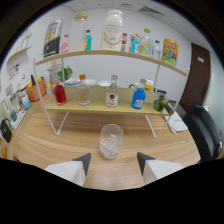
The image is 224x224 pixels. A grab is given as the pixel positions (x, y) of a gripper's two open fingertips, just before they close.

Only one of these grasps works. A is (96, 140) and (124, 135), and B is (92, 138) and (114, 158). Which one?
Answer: A

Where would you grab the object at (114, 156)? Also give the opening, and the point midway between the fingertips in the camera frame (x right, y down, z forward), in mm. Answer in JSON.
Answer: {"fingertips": [[97, 136], [125, 140]], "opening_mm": 83, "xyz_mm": [-1, 75, 245]}

